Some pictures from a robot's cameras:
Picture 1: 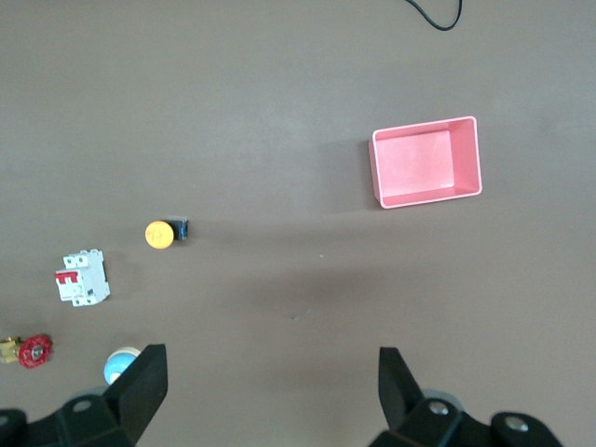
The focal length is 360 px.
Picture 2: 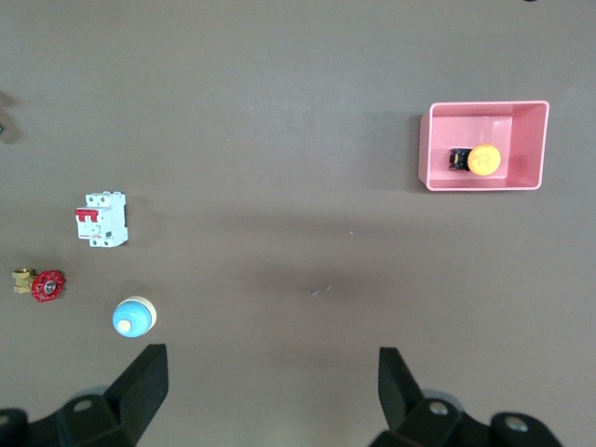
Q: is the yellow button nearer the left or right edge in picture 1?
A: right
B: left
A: B
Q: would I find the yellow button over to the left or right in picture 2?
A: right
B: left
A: A
